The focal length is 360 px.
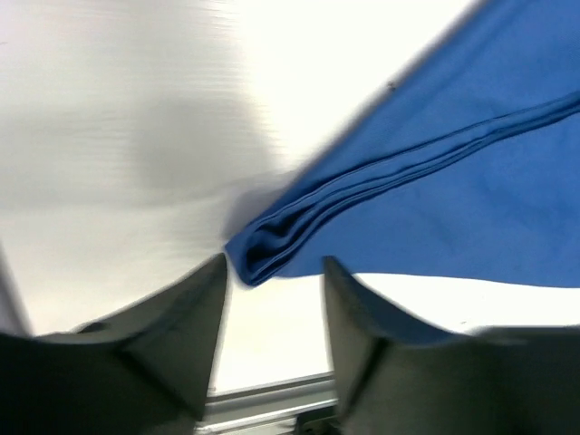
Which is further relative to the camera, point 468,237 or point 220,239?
point 468,237

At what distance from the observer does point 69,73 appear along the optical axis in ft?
0.448

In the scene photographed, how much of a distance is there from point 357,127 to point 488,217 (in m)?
0.126

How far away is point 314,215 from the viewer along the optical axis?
19.5 cm

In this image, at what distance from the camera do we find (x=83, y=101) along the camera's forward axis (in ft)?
0.469

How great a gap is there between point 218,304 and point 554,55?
21.1 cm

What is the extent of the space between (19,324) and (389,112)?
22.5 cm

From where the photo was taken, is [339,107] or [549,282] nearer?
[339,107]

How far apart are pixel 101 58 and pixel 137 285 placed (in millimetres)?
117

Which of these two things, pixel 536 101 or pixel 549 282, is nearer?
pixel 536 101

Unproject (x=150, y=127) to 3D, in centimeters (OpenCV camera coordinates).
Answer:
(-6.0, -4.1, 15.5)

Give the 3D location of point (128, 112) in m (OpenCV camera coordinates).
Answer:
(-0.068, -0.046, 0.150)

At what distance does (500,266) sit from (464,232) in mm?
56

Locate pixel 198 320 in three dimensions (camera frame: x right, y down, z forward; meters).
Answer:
(-0.026, 0.028, 0.101)

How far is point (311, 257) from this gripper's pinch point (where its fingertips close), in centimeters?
6.7

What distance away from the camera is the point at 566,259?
288 millimetres

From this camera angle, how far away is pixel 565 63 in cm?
19.1

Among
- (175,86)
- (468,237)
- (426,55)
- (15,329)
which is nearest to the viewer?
(175,86)

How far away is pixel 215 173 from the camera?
175 mm

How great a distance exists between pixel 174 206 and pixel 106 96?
5.8 centimetres

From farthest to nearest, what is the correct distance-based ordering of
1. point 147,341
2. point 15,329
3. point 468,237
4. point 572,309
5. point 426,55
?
1. point 572,309
2. point 468,237
3. point 15,329
4. point 426,55
5. point 147,341

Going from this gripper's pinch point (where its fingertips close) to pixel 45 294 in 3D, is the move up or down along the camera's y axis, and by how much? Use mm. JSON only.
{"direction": "down", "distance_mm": 21}

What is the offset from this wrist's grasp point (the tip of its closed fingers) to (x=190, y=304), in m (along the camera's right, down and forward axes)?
(-0.021, 0.005, -0.056)

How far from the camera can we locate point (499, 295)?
304 millimetres

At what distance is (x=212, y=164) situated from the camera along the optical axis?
0.564ft

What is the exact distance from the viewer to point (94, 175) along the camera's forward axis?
159mm

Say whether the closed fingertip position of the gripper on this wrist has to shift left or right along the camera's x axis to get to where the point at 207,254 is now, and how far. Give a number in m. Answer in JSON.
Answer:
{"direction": "left", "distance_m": 0.040}
